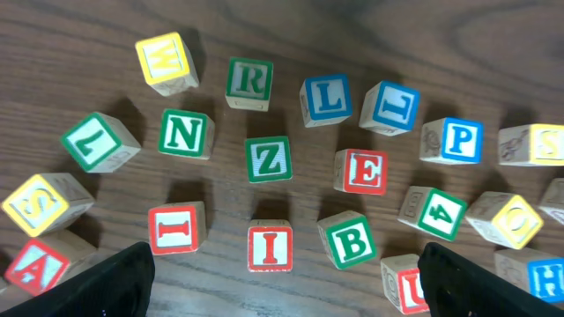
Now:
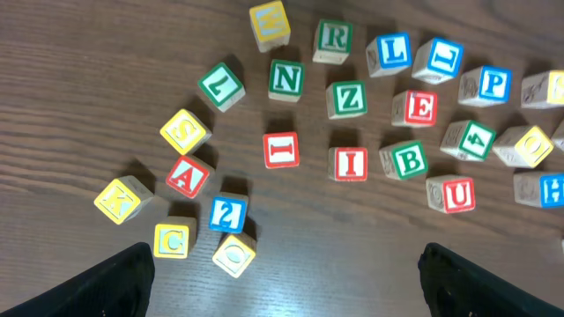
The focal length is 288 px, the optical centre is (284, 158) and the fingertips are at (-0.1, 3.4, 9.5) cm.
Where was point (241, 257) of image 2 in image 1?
out of view
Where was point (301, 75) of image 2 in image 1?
[203, 128]
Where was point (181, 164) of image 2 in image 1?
[31, 250]
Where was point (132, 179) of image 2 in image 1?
out of view
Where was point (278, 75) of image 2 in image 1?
[172, 129]
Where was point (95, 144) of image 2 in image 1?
out of view
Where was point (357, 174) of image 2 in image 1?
[279, 263]
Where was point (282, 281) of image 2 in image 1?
out of view
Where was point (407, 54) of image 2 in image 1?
[346, 101]
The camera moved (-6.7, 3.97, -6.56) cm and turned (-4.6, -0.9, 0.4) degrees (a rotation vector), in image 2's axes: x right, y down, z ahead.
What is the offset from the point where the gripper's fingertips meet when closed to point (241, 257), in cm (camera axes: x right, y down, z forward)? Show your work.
Same point in image 1: out of view, so can't triangulate
Estimated depth ≈ 25.7 cm
Right of the camera = (x − centre x) × depth / focal length = (241 − 284) × 25.7 / 288 = -3.8 cm
Down from the camera = (y − centre y) × depth / focal length = (257 − 158) × 25.7 / 288 = 8.8 cm
From the fingertips = (right, down, depth) − fingertips = (-3.8, 8.8, 25.7) − (-0.1, 3.4, 9.5) = (-3.7, 5.4, 16.2) cm
Between the fingers? no
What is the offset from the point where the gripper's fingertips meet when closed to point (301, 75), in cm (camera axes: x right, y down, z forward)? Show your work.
Same point in image 1: (203, 128)
Lens distortion: small
With the camera's turn undone = (203, 128) rotated by (4.6, 0.9, -0.4) degrees = (207, 105)
Disparity in x = 207 − 301 = -94 px
Pixels from centre = 207 − 284 = -77 px
Depth = (focal length × move right − pixels from centre × move ahead) / disparity = (288 × (-6.7) − (-77) × (-6.56)) / (-94) = (-1929.6 − 505.12) / (-94) = -2434.72 / (-94) = 25.9 cm
Right of the camera = (x − centre x) × depth / focal length = (301 − 284) × 25.9 / 288 = 1.5 cm
Down from the camera = (y − centre y) × depth / focal length = (75 − 158) × 25.9 / 288 = -7.5 cm
From the fingertips = (right, down, depth) − fingertips = (1.5, -7.5, 25.9) − (-0.1, 3.4, 9.5) = (1.6, -10.9, 16.4) cm
Between the fingers? no
